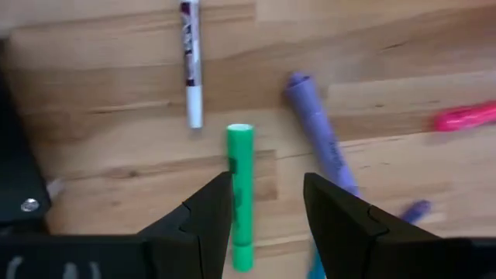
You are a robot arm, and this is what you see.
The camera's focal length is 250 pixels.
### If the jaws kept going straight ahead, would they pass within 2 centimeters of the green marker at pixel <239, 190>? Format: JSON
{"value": false}

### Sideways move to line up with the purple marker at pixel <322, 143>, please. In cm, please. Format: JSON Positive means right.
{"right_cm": 4}

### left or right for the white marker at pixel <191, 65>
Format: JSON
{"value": "left"}

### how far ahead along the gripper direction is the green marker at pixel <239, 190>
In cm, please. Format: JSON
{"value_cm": 6}

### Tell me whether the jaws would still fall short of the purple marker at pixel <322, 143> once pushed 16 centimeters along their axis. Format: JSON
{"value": false}

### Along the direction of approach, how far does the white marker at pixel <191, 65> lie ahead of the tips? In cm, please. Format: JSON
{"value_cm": 7}

